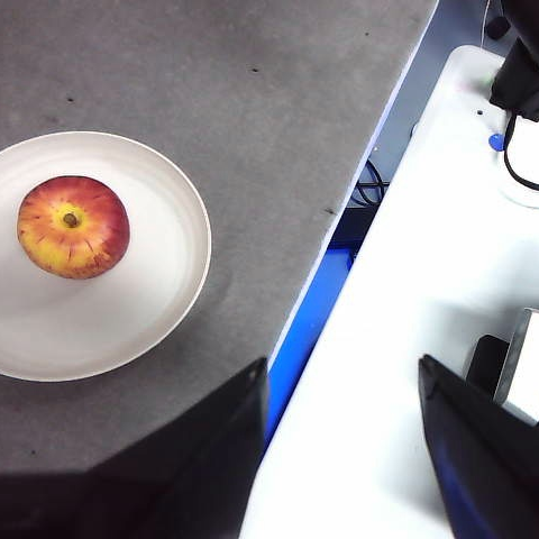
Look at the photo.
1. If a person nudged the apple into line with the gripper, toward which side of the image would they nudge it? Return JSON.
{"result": "right"}
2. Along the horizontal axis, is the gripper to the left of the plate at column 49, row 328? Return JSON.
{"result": false}
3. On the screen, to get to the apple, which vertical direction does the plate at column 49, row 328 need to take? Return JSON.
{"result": "up"}
